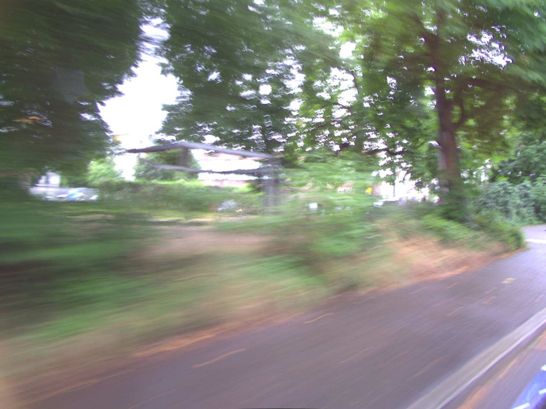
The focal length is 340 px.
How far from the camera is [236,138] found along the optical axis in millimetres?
15647

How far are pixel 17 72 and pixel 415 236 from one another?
7.72 metres

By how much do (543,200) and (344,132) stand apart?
45.1 ft

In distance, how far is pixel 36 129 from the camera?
340 cm

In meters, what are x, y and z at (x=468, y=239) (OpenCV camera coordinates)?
(5.40, 0.93, 9.25)

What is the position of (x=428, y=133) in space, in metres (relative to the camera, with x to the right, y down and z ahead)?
(9.65, -4.23, 20.76)

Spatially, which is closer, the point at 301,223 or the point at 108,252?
the point at 108,252

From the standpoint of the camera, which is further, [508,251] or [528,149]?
[528,149]

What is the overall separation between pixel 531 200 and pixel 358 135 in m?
12.6

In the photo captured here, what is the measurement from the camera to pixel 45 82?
10.6 ft

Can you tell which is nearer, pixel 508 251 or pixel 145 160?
pixel 508 251

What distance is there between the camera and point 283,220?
5533 millimetres

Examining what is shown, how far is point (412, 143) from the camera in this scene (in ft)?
66.9

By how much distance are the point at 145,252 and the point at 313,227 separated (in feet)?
8.46

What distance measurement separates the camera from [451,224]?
9548mm

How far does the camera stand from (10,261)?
3306 millimetres

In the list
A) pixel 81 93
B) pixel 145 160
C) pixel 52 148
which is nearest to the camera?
pixel 81 93

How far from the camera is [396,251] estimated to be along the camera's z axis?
6749mm

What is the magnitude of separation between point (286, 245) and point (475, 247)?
5497 millimetres

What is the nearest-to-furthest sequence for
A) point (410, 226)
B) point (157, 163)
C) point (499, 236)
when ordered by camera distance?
point (410, 226)
point (499, 236)
point (157, 163)

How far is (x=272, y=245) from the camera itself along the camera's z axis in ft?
19.7

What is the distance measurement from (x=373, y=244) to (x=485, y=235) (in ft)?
16.9

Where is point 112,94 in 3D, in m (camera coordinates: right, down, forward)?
(-1.62, -1.07, 3.45)
